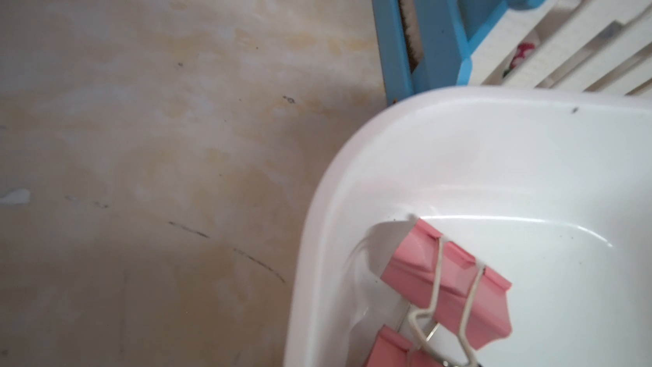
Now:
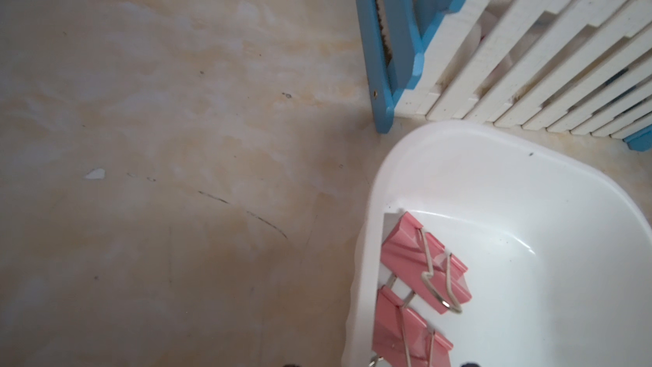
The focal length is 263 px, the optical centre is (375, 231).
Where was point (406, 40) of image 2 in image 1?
[449, 42]
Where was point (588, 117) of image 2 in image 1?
hidden
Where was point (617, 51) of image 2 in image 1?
out of view
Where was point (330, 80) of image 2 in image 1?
[341, 84]
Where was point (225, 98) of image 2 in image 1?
[210, 100]
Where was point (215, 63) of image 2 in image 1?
[199, 54]
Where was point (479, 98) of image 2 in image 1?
hidden
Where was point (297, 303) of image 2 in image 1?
out of view
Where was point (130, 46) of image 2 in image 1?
[82, 22]
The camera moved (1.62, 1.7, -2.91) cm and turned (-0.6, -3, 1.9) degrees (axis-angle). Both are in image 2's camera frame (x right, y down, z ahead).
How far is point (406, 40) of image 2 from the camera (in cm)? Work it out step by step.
Match in image 1: (449, 42)
Lens distortion: small, but non-square pixels can throw off triangulation
Depth by eye ≈ 13.2 cm
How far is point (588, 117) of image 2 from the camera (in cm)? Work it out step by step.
Match in image 1: hidden, so can't triangulate
Depth by eye ≈ 22.9 cm
